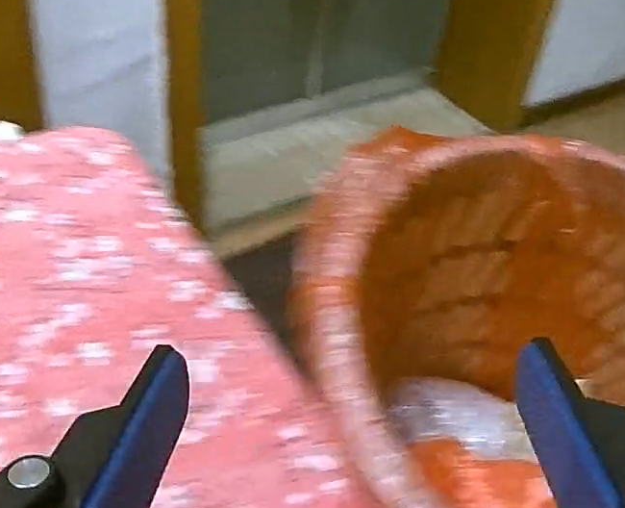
Prompt: What is the depth separation between the point at (x=48, y=21) and the point at (x=455, y=128), the farther of the two?
Response: 89.6 cm

Prompt: How far is the point at (x=7, y=51) located from the point at (x=48, y=21)?
Response: 7.3 cm

Prompt: distance camera the point at (x=223, y=5)
Response: 120.9 cm

Prompt: I'd like to know the distance between the point at (x=223, y=5) and the point at (x=290, y=169).
Response: 43.4 cm

Prompt: From the camera's viewpoint, is the point at (x=7, y=51) closer in than the point at (x=450, y=495)?
Response: nope

Prompt: how far the point at (x=450, y=495) from the point at (x=455, y=128)
Response: 143.3 cm

